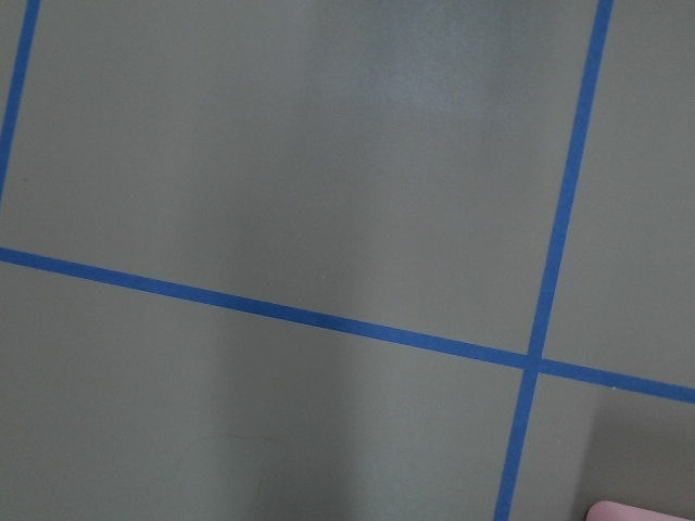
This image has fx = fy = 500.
[INFO] Euclidean point x=361, y=41–point x=1, y=138 (centimetres): 27
[INFO] point x=433, y=243 z distance from camera (centimetres): 35
[INFO] point x=471, y=103 depth value (centimetres): 35
[INFO] depth reading for point x=475, y=263 (centimetres): 35
[INFO] point x=1, y=138 depth (from camera) (centimetres): 37
